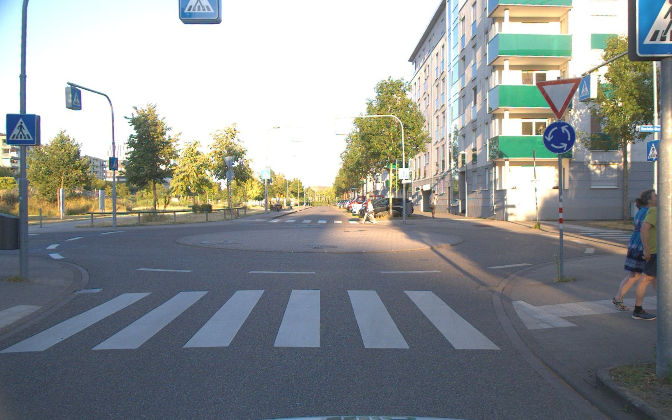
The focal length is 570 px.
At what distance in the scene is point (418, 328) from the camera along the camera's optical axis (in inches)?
285

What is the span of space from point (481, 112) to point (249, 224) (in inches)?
686

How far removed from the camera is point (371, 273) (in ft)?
41.1

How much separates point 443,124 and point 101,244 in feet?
122

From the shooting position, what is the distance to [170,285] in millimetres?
11032

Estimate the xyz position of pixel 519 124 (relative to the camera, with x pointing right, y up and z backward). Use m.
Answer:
(10.99, 4.83, -34.89)

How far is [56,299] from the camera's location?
9814 millimetres

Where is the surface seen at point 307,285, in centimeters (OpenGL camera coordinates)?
(-64, -141, -1060)

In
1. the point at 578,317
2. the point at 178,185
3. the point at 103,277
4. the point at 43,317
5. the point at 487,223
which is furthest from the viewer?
the point at 178,185

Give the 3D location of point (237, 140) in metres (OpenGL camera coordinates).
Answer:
(-8.03, 4.89, -43.64)

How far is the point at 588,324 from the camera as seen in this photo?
7279 mm

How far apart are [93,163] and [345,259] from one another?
40595 millimetres

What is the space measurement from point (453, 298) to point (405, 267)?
4212 millimetres

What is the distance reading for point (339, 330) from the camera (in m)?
7.07

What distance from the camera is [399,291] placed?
10.1 metres

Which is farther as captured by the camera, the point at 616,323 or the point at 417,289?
the point at 417,289

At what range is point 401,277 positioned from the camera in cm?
1190

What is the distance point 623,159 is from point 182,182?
3644 centimetres

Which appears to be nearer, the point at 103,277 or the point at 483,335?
the point at 483,335

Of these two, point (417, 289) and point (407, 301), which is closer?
point (407, 301)

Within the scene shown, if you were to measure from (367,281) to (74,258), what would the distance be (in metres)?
9.15

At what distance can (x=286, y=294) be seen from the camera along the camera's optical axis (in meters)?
9.66

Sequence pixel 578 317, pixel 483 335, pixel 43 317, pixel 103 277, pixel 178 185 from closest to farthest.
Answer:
pixel 483 335
pixel 578 317
pixel 43 317
pixel 103 277
pixel 178 185
